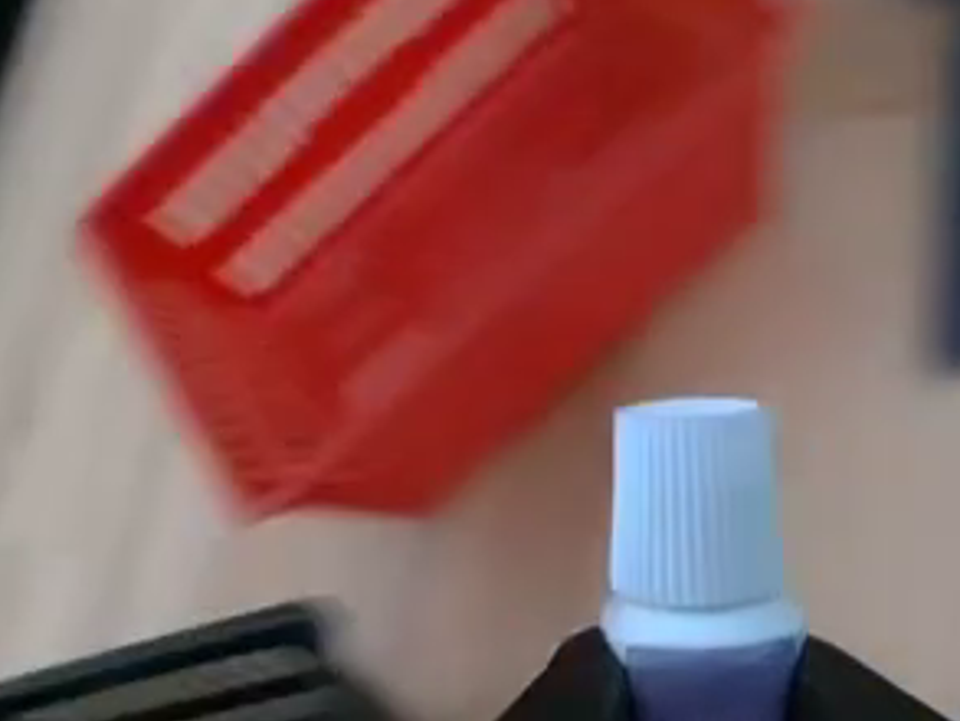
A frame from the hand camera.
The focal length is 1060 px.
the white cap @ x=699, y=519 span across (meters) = 0.015
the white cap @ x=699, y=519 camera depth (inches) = 3.9
